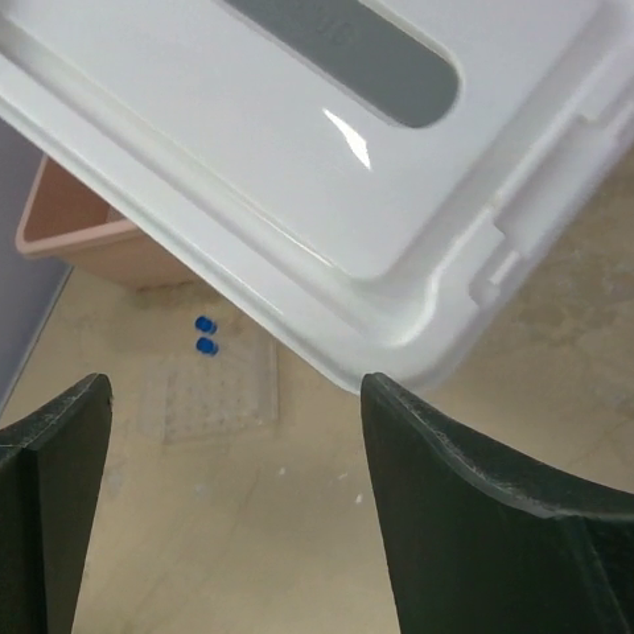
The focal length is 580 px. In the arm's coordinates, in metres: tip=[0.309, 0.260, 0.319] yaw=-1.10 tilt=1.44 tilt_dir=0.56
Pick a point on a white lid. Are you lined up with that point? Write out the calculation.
White lid: at (365, 210)
Going straight down, the gripper lands at: (495, 543)
Gap right in the image ≈ 0.026 m (measured parallel to the ground, though from here the point appears left of the landing spot)
Gap up in the image ≈ 0.080 m
Image right, in the arm's axes = (cos(yaw), sin(yaw)) = (cos(-1.10), sin(-1.10)) = (0.454, -0.891)
Image up, in the arm's axes = (-sin(yaw), cos(yaw)) = (0.891, 0.454)
Move = gap right * image right + gap up * image up = 0.026 * (0.454, -0.891) + 0.080 * (0.891, 0.454) = (0.083, 0.013) m
Goal = tip + move = (0.309, 0.260) + (0.083, 0.013) = (0.392, 0.273) m
Length of the move = sqrt(0.083^2 + 0.013^2) = 0.084 m
Lined up (within 0.02 m)? 0.084 >= 0.02, so no
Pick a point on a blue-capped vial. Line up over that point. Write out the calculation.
Blue-capped vial: at (205, 346)
Going straight down, the gripper lands at: (495, 543)
Gap right in the image ≈ -0.172 m
Gap up in the image ≈ 0.155 m
Image right, in the arm's axes = (cos(yaw), sin(yaw)) = (cos(-1.10), sin(-1.10)) = (0.454, -0.891)
Image up, in the arm's axes = (-sin(yaw), cos(yaw)) = (0.891, 0.454)
Move = gap right * image right + gap up * image up = -0.172 * (0.454, -0.891) + 0.155 * (0.891, 0.454) = (0.060, 0.224) m
Goal = tip + move = (0.309, 0.260) + (0.060, 0.224) = (0.369, 0.484) m
Length of the move = sqrt(0.060^2 + 0.224^2) = 0.232 m
Lined up before moving (within 0.02 m)? 0.232 >= 0.02, so no
